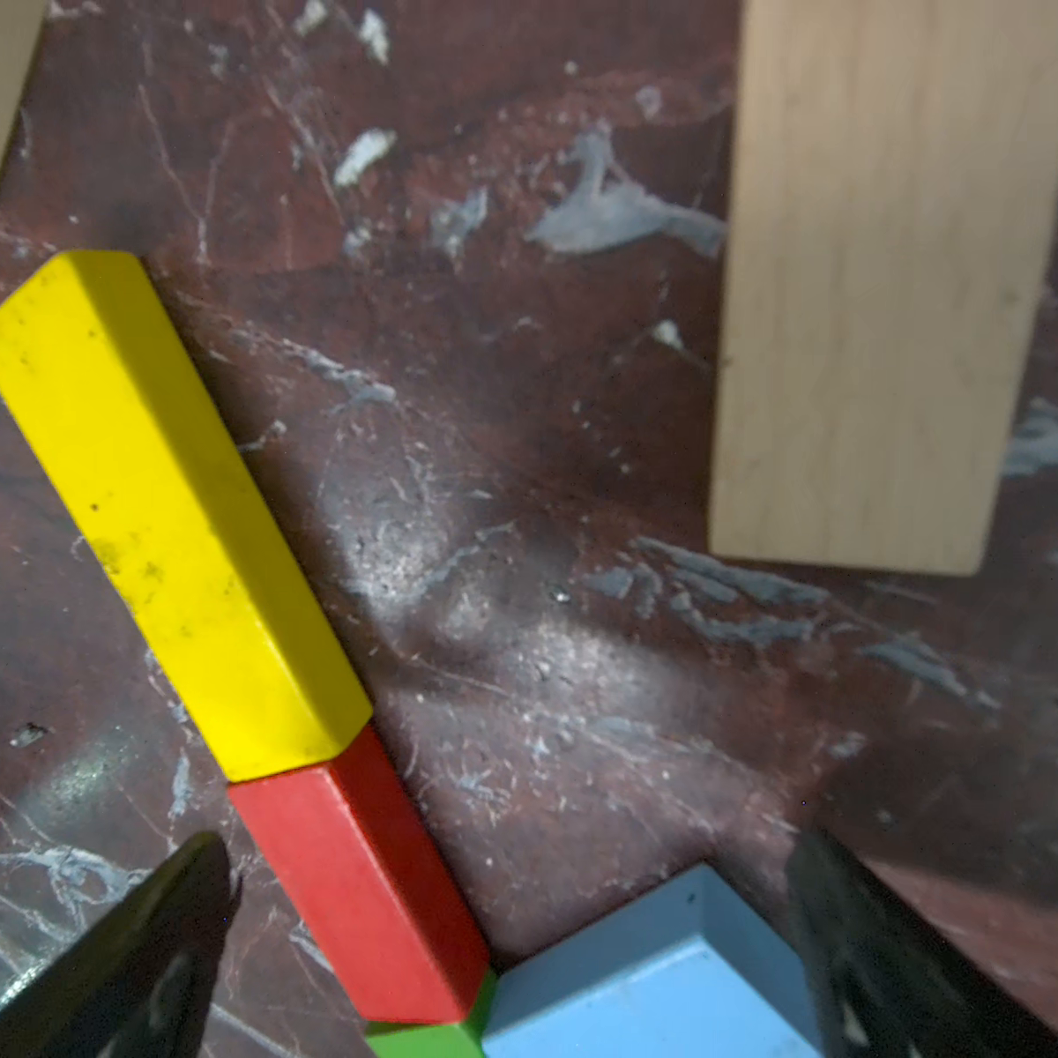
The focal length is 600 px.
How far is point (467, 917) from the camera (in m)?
0.131
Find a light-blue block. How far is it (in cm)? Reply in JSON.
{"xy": [681, 979], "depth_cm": 10.0}
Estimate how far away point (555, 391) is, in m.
0.091
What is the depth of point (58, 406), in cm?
10.2
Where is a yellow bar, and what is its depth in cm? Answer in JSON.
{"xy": [81, 350], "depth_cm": 9.6}
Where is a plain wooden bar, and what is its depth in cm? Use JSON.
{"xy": [904, 104], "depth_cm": 5.7}
